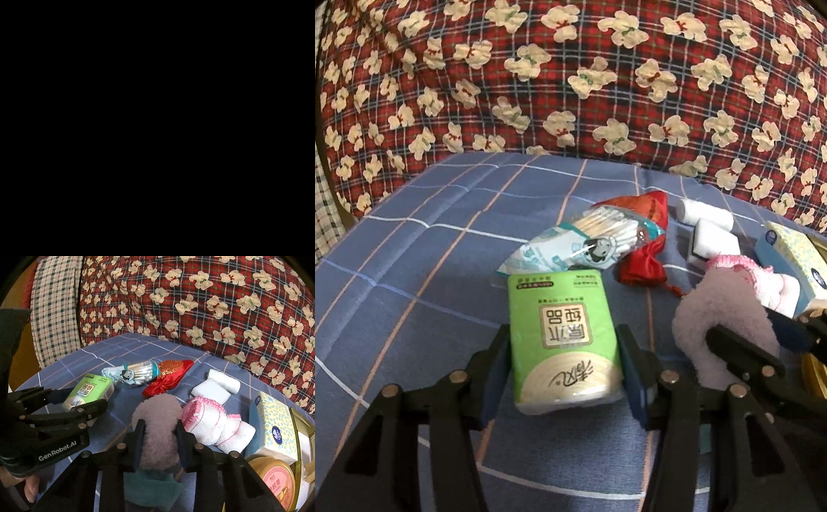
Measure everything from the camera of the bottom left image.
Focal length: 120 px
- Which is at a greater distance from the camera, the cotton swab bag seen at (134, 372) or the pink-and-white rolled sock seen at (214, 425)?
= cotton swab bag
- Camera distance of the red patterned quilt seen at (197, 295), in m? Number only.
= 0.273
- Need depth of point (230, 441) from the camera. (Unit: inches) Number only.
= 4.7
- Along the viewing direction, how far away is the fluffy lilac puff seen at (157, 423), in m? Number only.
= 0.105
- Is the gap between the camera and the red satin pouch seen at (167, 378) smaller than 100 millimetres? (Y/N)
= N
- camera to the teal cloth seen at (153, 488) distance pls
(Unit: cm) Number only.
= 9.1
